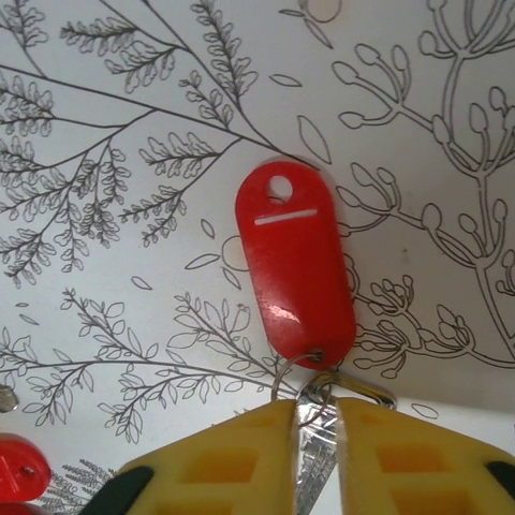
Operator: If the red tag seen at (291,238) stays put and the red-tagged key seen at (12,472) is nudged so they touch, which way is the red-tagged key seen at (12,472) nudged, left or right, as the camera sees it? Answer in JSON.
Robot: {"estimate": "right"}
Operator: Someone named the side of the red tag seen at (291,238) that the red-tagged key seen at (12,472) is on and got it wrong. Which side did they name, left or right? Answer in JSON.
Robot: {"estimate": "right"}
